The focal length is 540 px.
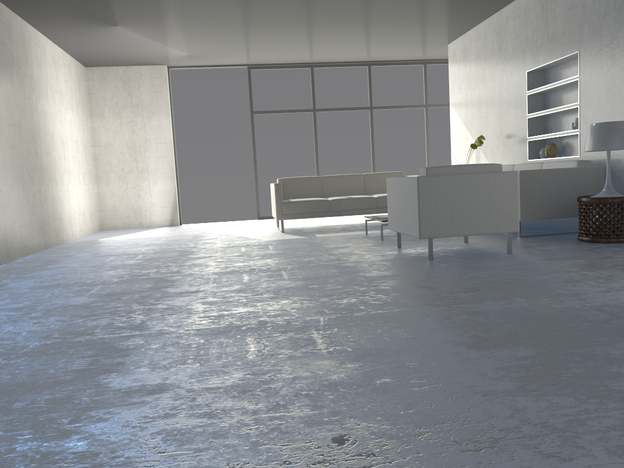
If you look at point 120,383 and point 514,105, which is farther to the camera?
point 514,105

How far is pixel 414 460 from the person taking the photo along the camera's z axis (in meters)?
1.16

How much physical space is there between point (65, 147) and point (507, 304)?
20.5 ft

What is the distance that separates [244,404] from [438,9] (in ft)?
19.5

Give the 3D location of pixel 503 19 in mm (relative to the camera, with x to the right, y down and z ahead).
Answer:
(2269, -2543, 6399)

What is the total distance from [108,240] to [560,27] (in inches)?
220

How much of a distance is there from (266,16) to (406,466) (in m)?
5.90

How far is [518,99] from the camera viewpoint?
6196 mm

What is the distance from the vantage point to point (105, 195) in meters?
8.43

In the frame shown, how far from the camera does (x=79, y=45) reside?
697cm

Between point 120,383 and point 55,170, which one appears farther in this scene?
point 55,170

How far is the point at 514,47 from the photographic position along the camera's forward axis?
6.21 m

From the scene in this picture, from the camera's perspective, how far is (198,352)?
200cm

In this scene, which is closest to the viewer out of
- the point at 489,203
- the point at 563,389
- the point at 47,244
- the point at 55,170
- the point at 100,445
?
the point at 100,445

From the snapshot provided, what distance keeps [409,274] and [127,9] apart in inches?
171

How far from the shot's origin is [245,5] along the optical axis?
578 centimetres

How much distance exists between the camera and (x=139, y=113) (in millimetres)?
8379

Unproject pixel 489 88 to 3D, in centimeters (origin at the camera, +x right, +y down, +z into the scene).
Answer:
(226, -185, 687)

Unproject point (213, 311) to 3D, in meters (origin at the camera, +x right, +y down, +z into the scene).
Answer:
(-0.48, 0.38, 2.63)

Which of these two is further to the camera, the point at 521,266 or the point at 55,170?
the point at 55,170

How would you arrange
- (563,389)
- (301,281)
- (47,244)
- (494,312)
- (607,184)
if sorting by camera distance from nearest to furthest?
(563,389)
(494,312)
(301,281)
(607,184)
(47,244)

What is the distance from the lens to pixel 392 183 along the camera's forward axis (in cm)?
435

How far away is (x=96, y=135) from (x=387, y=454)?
8.18 m
